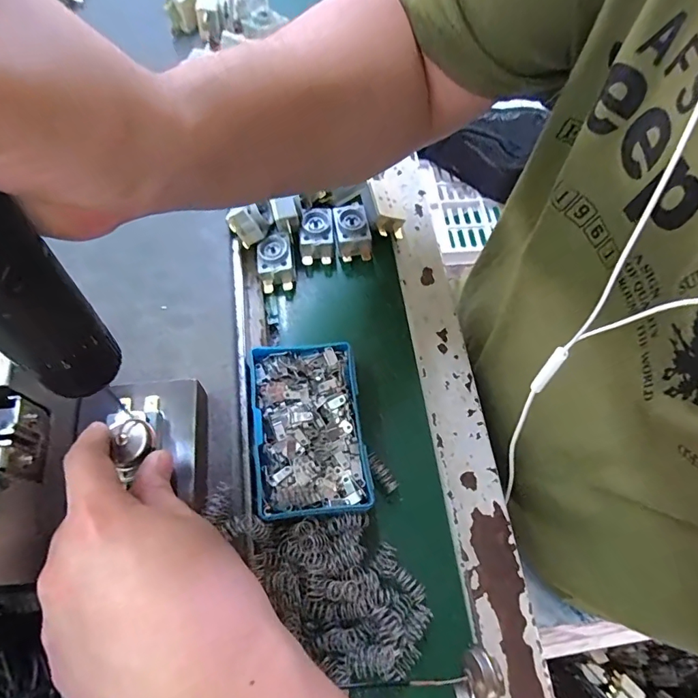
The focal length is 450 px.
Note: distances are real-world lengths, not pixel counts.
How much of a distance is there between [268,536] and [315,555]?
0.098 ft

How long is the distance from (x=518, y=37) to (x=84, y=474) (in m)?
0.300

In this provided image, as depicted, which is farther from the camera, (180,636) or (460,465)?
(460,465)

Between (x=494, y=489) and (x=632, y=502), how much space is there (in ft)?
0.259

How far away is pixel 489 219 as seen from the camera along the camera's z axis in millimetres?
690

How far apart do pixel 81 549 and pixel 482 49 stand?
30.5 centimetres

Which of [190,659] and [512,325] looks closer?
[190,659]

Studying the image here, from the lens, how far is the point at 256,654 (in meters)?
0.135

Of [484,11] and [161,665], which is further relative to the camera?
[484,11]

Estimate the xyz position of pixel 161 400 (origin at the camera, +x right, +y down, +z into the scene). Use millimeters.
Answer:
(-108, 31, 259)

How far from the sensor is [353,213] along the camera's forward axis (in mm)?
375

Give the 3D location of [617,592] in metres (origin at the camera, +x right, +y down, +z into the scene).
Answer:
(0.158, 0.144, 0.255)

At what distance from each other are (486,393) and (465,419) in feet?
0.121

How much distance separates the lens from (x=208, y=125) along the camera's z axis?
0.534ft

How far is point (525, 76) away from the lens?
27.5 centimetres

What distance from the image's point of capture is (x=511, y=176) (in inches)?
25.64

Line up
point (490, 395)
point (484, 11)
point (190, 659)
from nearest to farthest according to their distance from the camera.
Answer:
point (190, 659) → point (484, 11) → point (490, 395)

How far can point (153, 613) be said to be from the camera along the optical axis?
14.3 cm

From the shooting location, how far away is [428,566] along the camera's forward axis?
0.305 meters

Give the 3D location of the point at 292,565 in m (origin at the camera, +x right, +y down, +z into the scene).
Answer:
(-0.033, 0.126, 0.249)

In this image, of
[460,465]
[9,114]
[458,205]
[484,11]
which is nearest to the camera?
[9,114]

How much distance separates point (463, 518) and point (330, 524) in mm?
89

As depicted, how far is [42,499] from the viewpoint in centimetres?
21.3
